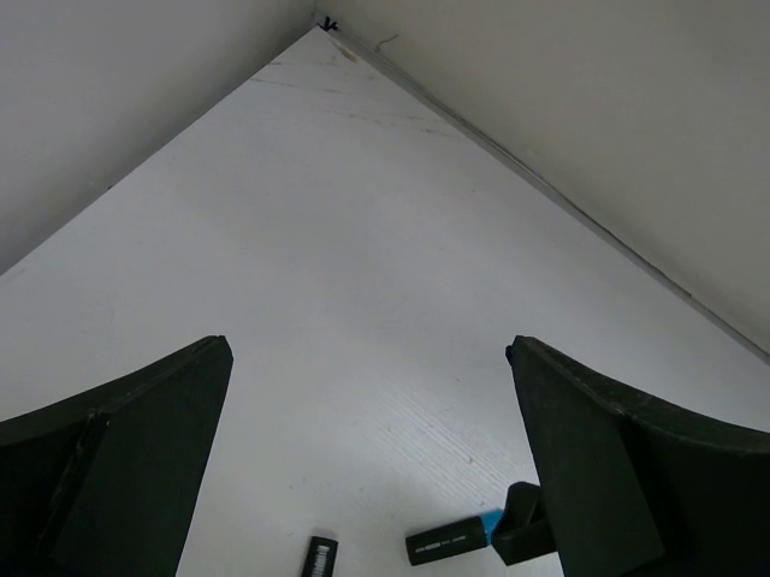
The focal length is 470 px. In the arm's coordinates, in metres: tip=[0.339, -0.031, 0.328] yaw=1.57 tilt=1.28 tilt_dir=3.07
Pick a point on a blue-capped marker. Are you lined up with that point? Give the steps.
Blue-capped marker: pixel (458, 537)
Spot straight below the gripper: (298, 438)
Offset right in the picture ≈ 0.148 m
Offset up in the picture ≈ -0.086 m
Picture right, in the arm's axes = (cos(yaw), sin(yaw)) = (cos(1.57), sin(1.57)) = (0.001, 1.000)
Picture up, in the arm's axes = (-sin(yaw), cos(yaw)) = (-1.000, 0.001)
Move = offset right × picture right + offset up × picture up = 0.148 × (0.001, 1.000) + (-0.086) × (-1.000, 0.001) = (0.086, 0.148) m
New position = tip + move = (0.339, -0.031) + (0.086, 0.148) = (0.425, 0.117) m
Length of the move = √(0.086² + 0.148²) = 0.171 m
Lined up (within 0.02 m)? 0.171 ≥ 0.02, so no
